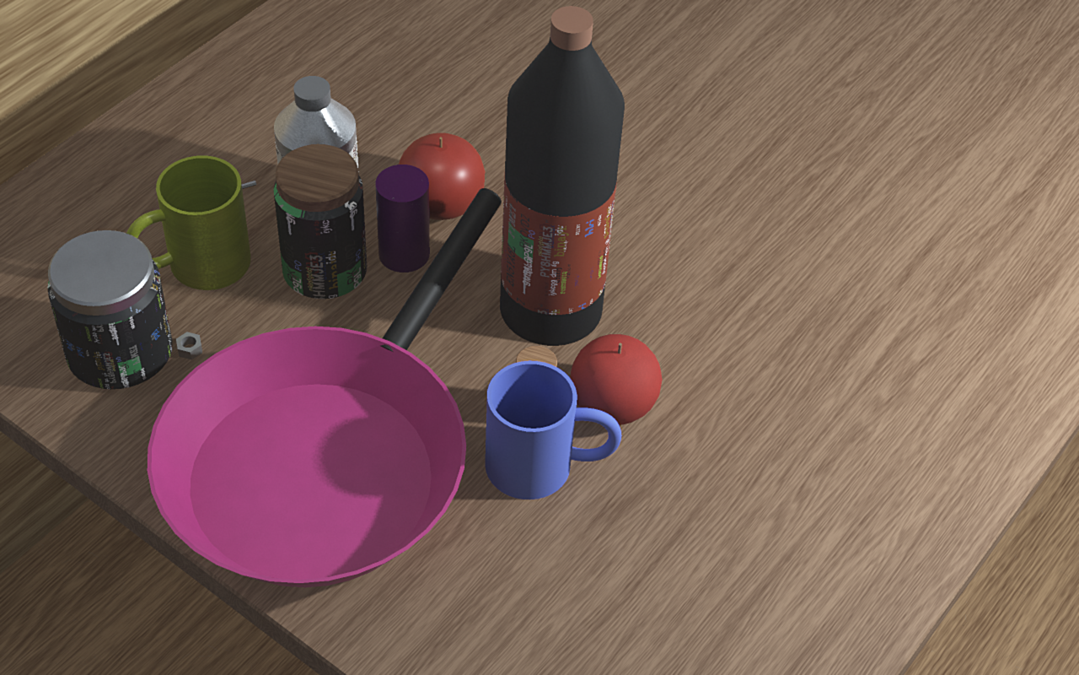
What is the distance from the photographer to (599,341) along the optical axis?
4.371ft

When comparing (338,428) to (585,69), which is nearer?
(585,69)

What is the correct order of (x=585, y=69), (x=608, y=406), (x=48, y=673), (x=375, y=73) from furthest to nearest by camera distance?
1. (x=48, y=673)
2. (x=375, y=73)
3. (x=608, y=406)
4. (x=585, y=69)

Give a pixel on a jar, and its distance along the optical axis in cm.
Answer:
[110,310], 128.6 cm

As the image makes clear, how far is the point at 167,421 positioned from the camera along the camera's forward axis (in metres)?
1.292

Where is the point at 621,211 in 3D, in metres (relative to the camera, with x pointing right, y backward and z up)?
(0.074, -1.513, 0.113)

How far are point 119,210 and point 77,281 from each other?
0.683 feet

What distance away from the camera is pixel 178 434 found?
130.1 centimetres

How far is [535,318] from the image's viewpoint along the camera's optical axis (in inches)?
54.53

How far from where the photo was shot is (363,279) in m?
1.447

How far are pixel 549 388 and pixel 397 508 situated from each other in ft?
0.487

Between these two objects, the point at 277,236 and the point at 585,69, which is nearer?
the point at 585,69

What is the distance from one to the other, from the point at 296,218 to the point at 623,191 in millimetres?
327

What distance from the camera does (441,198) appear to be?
4.755 feet

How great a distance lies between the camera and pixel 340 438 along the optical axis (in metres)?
1.332

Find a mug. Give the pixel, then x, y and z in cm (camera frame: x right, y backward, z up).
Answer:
(540,450), at (0.1, -125.9, -8.4)

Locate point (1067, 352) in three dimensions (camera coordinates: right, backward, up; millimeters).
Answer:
(448, -1428, -13)

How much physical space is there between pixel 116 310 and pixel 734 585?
20.27 inches

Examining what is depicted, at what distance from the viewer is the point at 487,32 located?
1.664 m
